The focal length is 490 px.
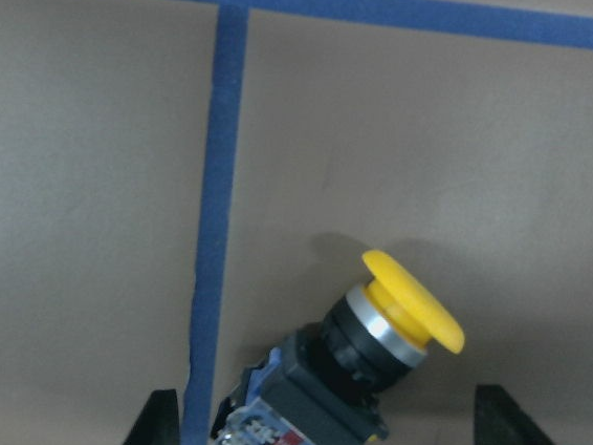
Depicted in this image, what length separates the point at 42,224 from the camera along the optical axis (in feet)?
0.541

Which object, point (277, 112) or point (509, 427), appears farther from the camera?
point (277, 112)

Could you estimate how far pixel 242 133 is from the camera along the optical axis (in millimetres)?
164

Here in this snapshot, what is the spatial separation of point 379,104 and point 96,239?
0.107m

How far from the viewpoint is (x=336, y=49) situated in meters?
0.161

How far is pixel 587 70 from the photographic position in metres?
0.164

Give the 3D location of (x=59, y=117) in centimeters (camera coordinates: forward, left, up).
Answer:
(16.1, 8.0, 3.5)

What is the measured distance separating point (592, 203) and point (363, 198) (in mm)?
79

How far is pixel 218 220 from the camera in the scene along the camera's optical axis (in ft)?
0.547

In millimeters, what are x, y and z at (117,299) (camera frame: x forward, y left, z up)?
(169, 63, -27)

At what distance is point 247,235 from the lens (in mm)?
167

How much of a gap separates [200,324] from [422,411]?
8.6cm

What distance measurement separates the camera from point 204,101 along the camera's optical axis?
0.162 m

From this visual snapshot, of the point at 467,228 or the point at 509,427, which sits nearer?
the point at 509,427

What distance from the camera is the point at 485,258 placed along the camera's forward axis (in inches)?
6.71

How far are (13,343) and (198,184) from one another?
87mm

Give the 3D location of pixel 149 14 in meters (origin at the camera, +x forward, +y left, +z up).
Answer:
(0.158, 0.048, 0.068)

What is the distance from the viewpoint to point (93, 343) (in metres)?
0.170

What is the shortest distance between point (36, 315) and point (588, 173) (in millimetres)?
197

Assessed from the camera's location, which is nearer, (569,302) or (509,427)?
(509,427)

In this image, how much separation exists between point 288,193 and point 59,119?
0.266 ft
